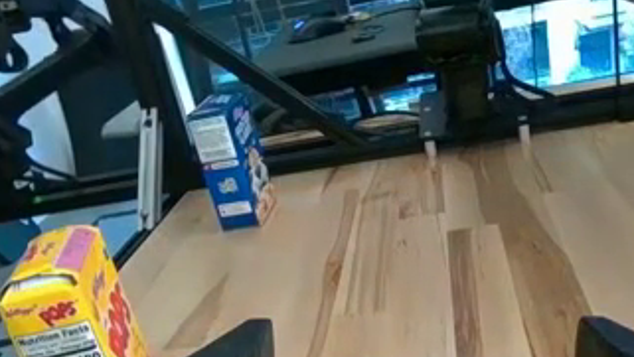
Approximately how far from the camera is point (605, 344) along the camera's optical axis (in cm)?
8.9

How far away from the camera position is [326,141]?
81.6 cm

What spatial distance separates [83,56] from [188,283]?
36.4cm

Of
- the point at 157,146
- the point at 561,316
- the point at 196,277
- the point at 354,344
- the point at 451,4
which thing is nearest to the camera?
the point at 561,316

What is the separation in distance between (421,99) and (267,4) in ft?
3.649

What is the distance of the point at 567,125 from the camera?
0.723 meters

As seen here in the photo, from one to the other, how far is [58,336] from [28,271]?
35mm

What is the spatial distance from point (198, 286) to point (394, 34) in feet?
2.496

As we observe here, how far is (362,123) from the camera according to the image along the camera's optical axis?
2.879 feet

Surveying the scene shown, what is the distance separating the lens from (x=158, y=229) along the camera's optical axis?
2.336 feet

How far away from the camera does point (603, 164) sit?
1.976 feet

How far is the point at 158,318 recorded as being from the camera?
521 mm

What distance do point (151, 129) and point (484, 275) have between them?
18.28 inches

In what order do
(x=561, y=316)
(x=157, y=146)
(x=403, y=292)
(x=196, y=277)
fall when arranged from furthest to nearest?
(x=157, y=146) → (x=196, y=277) → (x=403, y=292) → (x=561, y=316)

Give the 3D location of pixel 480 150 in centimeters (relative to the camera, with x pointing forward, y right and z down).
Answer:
(71.6, 18.6, -3.1)

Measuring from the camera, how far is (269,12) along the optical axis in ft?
6.178

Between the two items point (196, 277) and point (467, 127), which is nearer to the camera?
point (196, 277)

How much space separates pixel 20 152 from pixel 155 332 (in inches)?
18.33

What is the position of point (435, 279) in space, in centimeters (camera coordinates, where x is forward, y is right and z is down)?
(47.6, 9.0, 7.6)

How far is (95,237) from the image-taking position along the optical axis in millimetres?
368

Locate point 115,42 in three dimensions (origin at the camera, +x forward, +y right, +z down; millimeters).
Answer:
(794, -234, -158)

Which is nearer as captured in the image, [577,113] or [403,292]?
[403,292]

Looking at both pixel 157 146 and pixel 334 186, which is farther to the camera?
pixel 157 146
